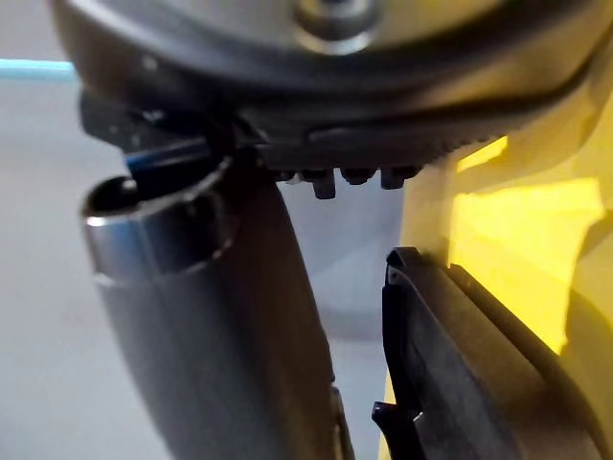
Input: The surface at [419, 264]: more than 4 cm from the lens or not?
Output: Yes.
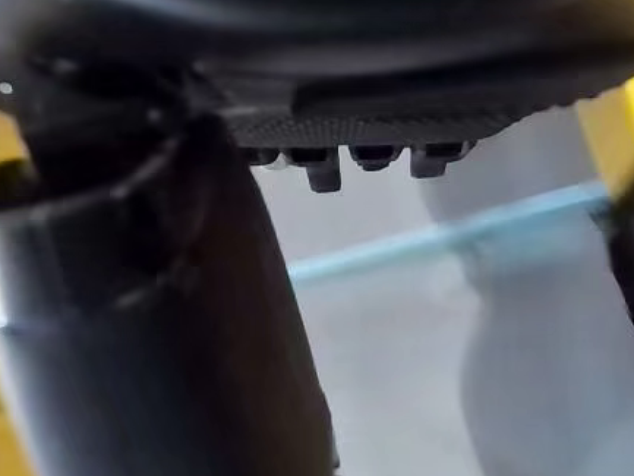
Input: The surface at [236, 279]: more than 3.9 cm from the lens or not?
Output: Yes.
